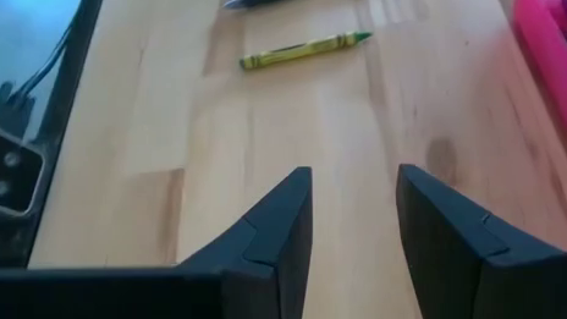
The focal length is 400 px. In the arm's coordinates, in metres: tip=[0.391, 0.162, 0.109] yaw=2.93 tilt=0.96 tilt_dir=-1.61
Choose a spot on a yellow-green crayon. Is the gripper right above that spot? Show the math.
Yellow-green crayon: pixel (307, 48)
Going straight down, the gripper lands at: (386, 269)
Error right in the picture ≈ -0.039 m
Error up in the picture ≈ 0.142 m
Picture right, in the arm's axes = (cos(yaw), sin(yaw)) = (cos(2.93), sin(2.93)) = (-0.978, 0.210)
Picture up, in the arm's axes = (-sin(yaw), cos(yaw)) = (-0.210, -0.978)
Move = error right * picture right + error up * picture up = -0.039 * (-0.978, 0.210) + 0.142 * (-0.210, -0.978) = (0.008, -0.147) m
Target = tip + move = (0.391, 0.162) + (0.008, -0.147) = (0.399, 0.015) m
Distance to move = sqrt(0.008^2 + (-0.147)^2) = 0.147 m
Lined up (within 0.02 m)? 0.147 >= 0.02, so no
